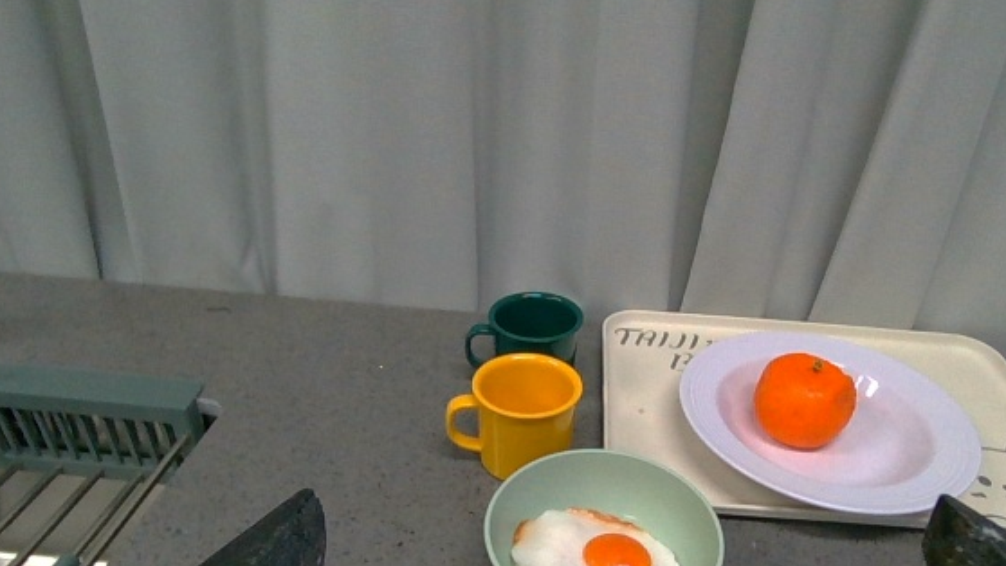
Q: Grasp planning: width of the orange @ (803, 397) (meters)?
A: 0.071 m.
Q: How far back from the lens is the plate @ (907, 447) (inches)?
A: 22.6 in.
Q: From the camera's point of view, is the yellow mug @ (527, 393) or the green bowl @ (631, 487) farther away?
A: The yellow mug.
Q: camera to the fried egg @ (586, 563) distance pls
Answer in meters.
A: 0.427 m.
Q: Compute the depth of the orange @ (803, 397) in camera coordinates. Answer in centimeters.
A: 53.4 cm.
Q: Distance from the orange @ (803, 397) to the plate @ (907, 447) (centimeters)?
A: 11.3 cm.
